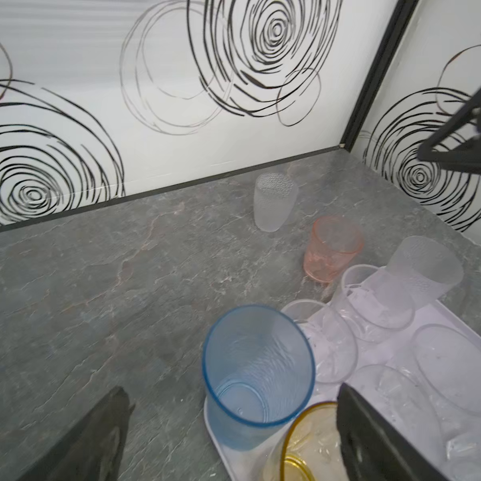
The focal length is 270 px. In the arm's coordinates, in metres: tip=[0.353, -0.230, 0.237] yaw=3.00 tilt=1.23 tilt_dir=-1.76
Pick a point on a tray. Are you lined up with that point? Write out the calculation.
Tray: pixel (243, 463)
Going straight down, the gripper lands at: (203, 478)
Gap right in the picture ≈ 0.038 m
Gap up in the picture ≈ 0.010 m
Picture right, in the arm's axes = (cos(yaw), sin(yaw)) = (cos(3.00), sin(3.00)) = (-0.990, 0.141)
Picture up, in the arm's axes = (-sin(yaw), cos(yaw)) = (-0.141, -0.990)
Move = gap right × picture right + gap up × picture up = 0.038 × (-0.990, 0.141) + 0.010 × (-0.141, -0.990) = (-0.039, -0.005) m
New position = tip + move = (0.353, -0.230) + (-0.039, -0.005) = (0.314, -0.235) m
Length of the move = √((-0.039)² + (-0.005)²) = 0.039 m
Lined up (within 0.02 m)? 0.039 ≥ 0.02, so no
